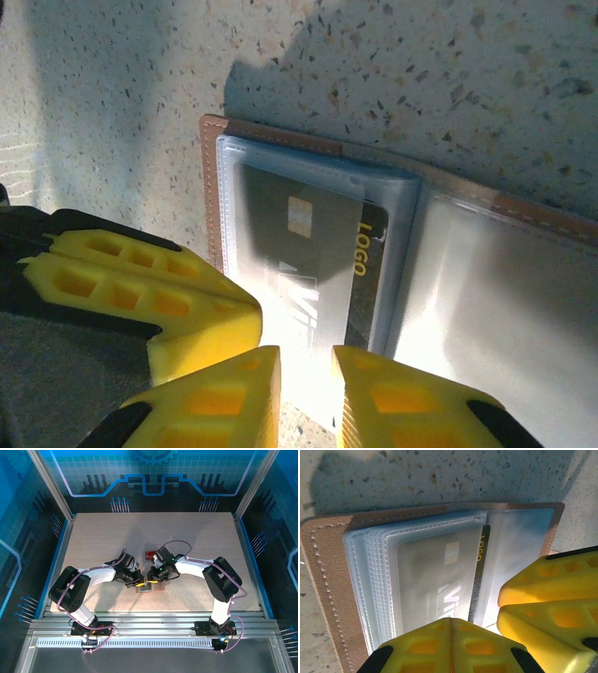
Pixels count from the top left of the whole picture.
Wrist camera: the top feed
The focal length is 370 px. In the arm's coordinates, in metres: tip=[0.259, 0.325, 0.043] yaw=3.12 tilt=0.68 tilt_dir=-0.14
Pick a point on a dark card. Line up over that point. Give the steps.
Dark card: at (313, 248)
Going straight down, the gripper lands at: (345, 327)
Error right in the image ≈ -0.011 m
Error up in the image ≈ 0.023 m
Image right, in the arm's axes = (cos(yaw), sin(yaw)) = (cos(3.12), sin(3.12)) = (-1.000, 0.022)
Image up, in the arm's axes = (-sin(yaw), cos(yaw)) = (-0.022, -1.000)
Move = error right · image right + error up · image up = -0.011 · (-1.000, 0.022) + 0.023 · (-0.022, -1.000) = (0.010, -0.023) m
Goal = tip + move = (0.259, 0.325) + (0.010, -0.023) = (0.269, 0.302) m
Distance to move = √(0.010² + (-0.023)²) = 0.025 m
Lined up before the move (within 0.02 m)? 0.025 ≥ 0.02, so no
